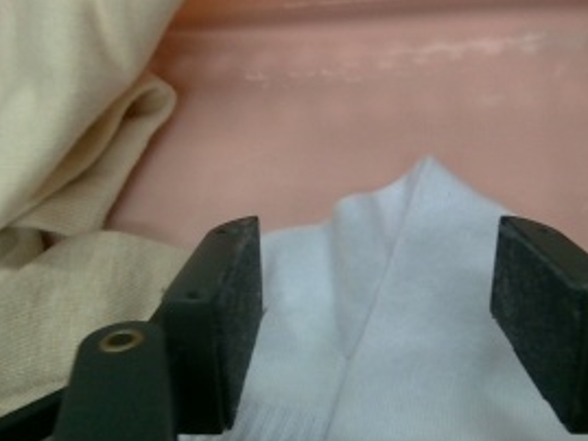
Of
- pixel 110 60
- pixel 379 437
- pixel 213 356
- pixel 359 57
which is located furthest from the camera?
pixel 359 57

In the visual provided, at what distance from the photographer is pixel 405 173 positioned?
0.138m

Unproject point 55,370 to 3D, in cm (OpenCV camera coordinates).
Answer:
(-5.9, 3.8, 12.4)

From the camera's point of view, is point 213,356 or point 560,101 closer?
point 213,356

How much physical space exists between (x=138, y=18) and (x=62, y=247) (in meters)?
0.069

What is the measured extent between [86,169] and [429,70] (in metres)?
0.113

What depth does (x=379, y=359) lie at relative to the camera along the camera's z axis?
0.113 meters

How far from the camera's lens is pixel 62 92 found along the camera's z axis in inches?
5.06

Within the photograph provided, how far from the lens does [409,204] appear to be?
12.8 centimetres

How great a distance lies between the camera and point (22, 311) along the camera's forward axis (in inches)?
5.22

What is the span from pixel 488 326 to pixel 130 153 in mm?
117

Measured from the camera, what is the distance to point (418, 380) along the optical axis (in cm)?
10.9

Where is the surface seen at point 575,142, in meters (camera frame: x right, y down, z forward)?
(0.085, -0.024, 0.136)

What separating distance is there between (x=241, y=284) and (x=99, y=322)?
0.068 meters

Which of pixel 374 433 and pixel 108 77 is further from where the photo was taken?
pixel 108 77

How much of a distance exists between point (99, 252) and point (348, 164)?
0.078m

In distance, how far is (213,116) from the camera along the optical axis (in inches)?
6.59

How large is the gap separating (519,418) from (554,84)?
0.342ft

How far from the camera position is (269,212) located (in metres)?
0.150

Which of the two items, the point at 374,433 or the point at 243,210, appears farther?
the point at 243,210

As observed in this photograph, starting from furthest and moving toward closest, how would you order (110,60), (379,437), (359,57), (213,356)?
(359,57), (110,60), (379,437), (213,356)

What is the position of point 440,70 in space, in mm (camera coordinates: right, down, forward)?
(49, -50, 155)

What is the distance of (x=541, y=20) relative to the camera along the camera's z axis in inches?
6.08
